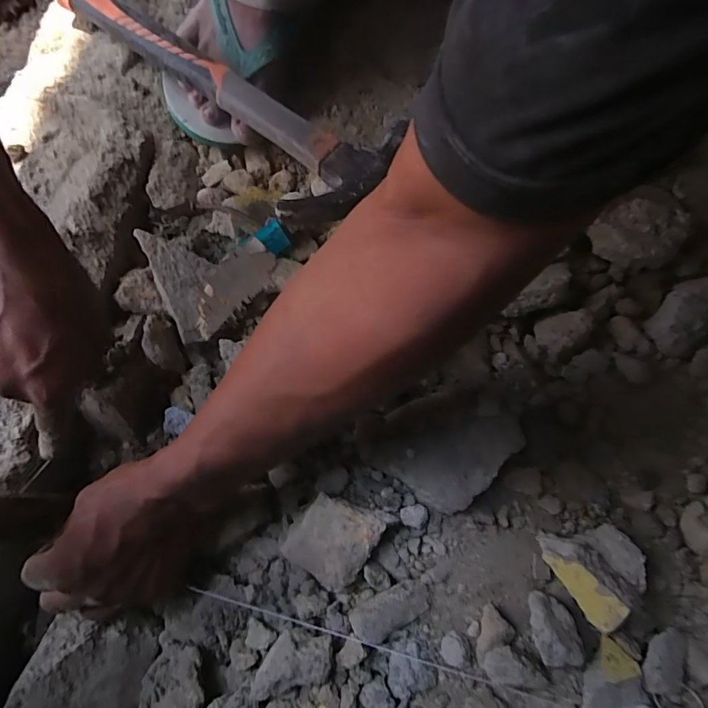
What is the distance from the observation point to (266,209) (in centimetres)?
40.2

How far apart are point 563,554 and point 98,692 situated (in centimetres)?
31.5

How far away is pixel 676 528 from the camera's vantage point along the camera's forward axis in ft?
1.052

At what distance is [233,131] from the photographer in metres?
0.396

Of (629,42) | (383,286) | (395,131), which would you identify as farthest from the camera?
(395,131)

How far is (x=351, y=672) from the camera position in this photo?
0.996 ft

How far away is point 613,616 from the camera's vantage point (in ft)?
0.904

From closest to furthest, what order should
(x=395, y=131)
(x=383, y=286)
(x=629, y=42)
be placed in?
(x=629, y=42) < (x=383, y=286) < (x=395, y=131)

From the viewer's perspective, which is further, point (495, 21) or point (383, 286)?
point (383, 286)

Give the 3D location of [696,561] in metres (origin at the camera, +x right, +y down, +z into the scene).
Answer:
(0.236, 0.143, 0.313)

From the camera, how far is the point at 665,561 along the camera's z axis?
12.26 inches

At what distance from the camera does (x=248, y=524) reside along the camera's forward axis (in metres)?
0.335

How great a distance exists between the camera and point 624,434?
0.336 metres

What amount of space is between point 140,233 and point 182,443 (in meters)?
0.195

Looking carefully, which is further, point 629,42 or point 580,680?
point 580,680

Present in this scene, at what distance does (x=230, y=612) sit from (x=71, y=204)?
0.339 m

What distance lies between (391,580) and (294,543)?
0.071 metres

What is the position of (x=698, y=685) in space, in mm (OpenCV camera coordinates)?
(219, 211, 289)

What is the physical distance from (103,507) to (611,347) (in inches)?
15.40

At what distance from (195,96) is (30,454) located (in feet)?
1.053

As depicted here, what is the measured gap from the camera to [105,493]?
28.6 centimetres

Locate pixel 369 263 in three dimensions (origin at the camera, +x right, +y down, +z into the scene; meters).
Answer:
(0.007, -0.038, 0.194)

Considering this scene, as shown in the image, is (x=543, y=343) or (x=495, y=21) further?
(x=543, y=343)
